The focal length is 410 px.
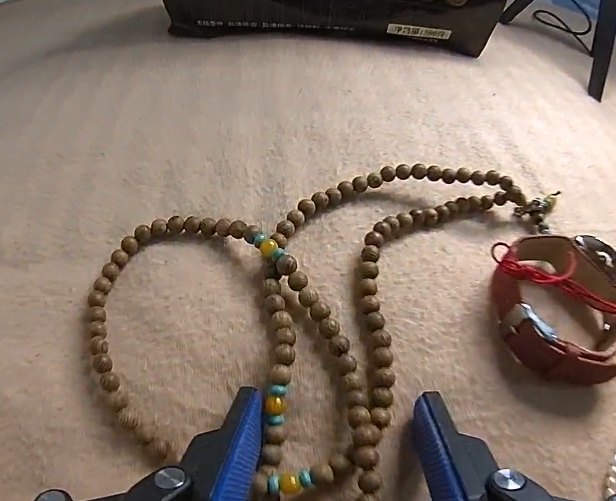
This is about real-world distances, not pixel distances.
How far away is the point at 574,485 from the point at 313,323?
10.8 centimetres

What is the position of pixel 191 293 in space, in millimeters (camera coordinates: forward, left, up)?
(136, 40, -14)

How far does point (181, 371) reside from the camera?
12.0 cm

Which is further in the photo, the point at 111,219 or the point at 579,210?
the point at 579,210

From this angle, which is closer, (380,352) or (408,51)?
(380,352)

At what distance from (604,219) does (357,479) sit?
179 millimetres

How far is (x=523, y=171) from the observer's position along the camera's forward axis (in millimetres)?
187

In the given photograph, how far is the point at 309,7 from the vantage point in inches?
9.41

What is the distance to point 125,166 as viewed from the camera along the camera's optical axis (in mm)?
171

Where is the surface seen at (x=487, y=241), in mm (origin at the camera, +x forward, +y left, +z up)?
(158, -73, 5)

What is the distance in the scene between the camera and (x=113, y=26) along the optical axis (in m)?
0.265

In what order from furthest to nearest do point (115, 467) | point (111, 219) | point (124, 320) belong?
point (111, 219), point (124, 320), point (115, 467)

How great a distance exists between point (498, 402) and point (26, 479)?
159mm

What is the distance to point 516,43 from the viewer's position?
0.299 metres

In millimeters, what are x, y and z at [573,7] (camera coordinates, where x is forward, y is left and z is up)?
(498, -432, 432)

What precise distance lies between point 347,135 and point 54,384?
162 mm

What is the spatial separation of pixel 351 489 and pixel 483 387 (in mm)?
55

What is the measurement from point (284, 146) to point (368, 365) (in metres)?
0.105

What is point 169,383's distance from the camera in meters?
0.117

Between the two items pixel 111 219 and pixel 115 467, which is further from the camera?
pixel 111 219

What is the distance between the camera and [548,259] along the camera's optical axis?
146 millimetres

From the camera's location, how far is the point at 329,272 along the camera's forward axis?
0.144 meters

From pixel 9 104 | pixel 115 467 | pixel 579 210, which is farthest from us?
pixel 9 104
